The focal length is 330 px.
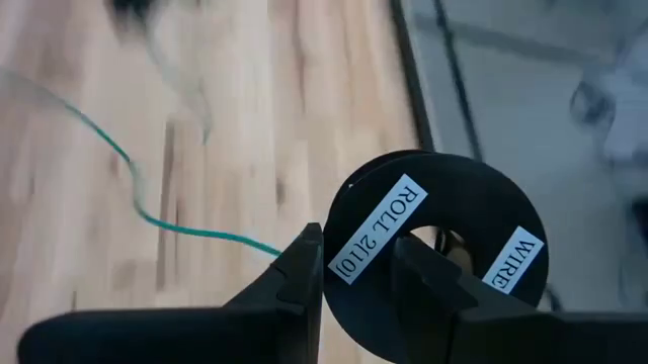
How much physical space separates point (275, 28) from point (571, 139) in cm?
215.5

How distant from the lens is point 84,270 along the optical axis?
1.044 feet

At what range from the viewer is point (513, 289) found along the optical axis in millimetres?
106

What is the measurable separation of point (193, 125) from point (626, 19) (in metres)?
3.840

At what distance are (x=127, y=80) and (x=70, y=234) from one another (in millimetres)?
190

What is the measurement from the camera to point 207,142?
1.323 feet

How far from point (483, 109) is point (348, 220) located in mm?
1942

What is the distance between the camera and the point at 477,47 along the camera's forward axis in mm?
1976

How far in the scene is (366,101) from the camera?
51.1cm

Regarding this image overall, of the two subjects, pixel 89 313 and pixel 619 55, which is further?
pixel 619 55

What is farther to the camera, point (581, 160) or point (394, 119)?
point (581, 160)

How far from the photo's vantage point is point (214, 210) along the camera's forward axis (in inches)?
14.92

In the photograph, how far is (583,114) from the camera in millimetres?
2109

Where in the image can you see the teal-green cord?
[152, 218]

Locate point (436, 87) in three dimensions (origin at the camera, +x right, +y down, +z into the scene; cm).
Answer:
(58.7, -51.1, 173.3)

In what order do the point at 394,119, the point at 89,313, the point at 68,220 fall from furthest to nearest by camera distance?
the point at 394,119
the point at 68,220
the point at 89,313

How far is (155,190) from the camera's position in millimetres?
365

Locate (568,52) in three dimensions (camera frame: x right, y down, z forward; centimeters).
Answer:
(172.3, -93.8, 230.7)

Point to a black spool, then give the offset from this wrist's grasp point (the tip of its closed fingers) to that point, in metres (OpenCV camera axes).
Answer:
(472,196), offset (0.036, -0.014, -0.004)
